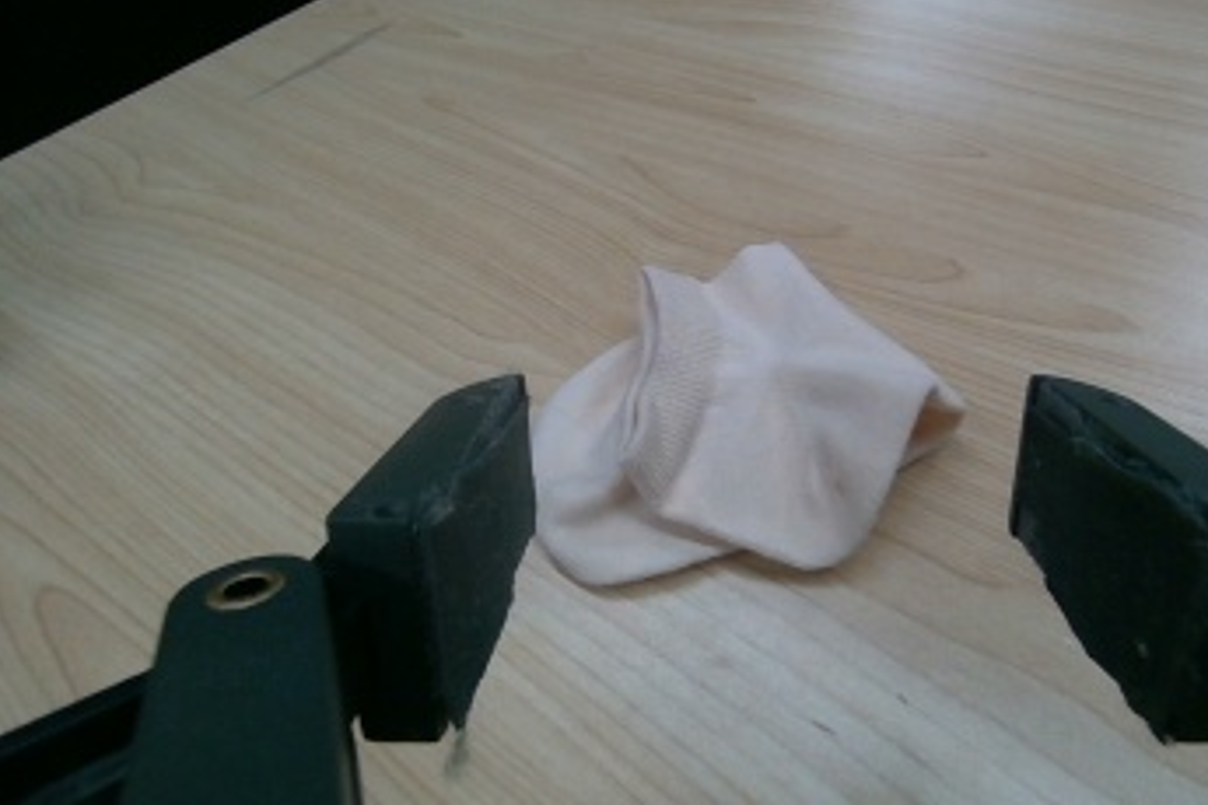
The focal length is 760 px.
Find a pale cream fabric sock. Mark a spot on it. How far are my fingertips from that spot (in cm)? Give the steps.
Where the fingertips would meet: at (772, 442), depth ≈ 11.2 cm
Pale cream fabric sock: at (726, 439), depth ≈ 19.5 cm
Forward = object depth − fingertip depth = 19.5 − 11.2 = 8.3 cm
Right of the fingertips ≈ -0.5 cm
Down from the fingertips ≈ 0.5 cm
Straight-line distance = √(forward² + right² + down²) = √(8.3² + (-0.5)² + 0.5²) = 8.3 cm
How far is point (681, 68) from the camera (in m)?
0.340
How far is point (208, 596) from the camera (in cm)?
6.3
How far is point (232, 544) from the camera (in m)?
0.202
